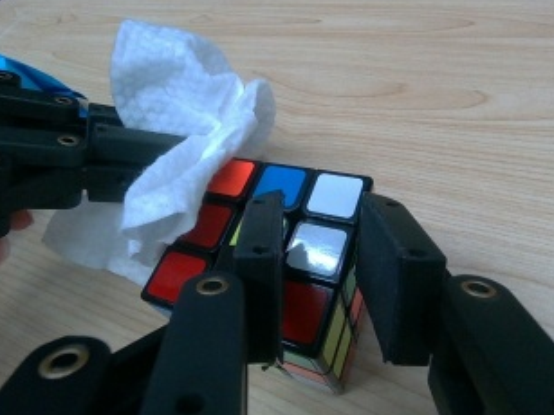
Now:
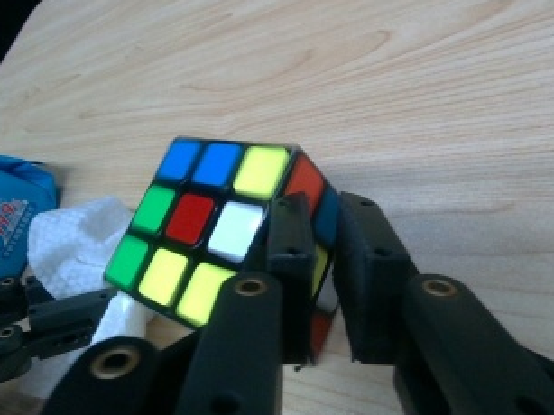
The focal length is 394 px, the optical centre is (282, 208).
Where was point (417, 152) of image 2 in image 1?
[503, 215]
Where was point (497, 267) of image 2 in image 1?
out of view
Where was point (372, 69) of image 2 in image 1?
[466, 124]
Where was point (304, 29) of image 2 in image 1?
[398, 63]
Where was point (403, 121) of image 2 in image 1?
[492, 182]
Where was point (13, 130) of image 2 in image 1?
[35, 49]
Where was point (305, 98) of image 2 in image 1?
[392, 128]
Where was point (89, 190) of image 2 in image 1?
hidden
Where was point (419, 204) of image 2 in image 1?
[500, 264]
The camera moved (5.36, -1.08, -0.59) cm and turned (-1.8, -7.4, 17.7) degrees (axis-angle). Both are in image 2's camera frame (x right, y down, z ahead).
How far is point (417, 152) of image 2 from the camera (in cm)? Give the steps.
In image 1: (503, 215)
Lens distortion: small
With the camera's turn undone = (503, 215) rotated by (1.8, 7.4, -17.7) degrees = (564, 121)
Parallax in x = 564 - 417 = 147 px
Pixels from centre = 564 - 282 = 282 px
Depth = (focal length * move right - pixels from centre * move ahead) / parallax = (394 * 5.36 - 282 * (-0.59)) / 147 = (2111.84 - (-166.38)) / 147 = 2278.22 / 147 = 15.5 cm
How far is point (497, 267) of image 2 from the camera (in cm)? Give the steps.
In image 1: out of view, so can't triangulate
Depth by eye ~ 12.3 cm
